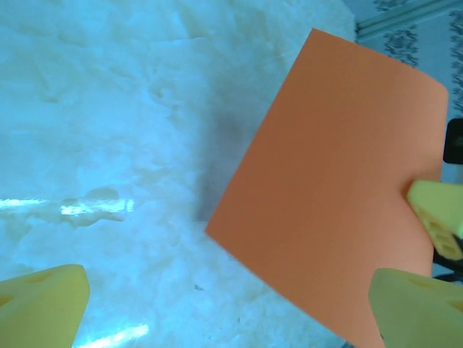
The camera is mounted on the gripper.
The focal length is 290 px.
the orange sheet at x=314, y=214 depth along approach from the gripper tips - 10.0 cm
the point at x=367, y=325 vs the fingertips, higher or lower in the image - lower
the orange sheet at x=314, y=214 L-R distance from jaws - right: 6.0 cm
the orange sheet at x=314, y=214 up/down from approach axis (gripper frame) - down: 4.0 cm
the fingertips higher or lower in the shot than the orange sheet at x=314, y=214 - lower
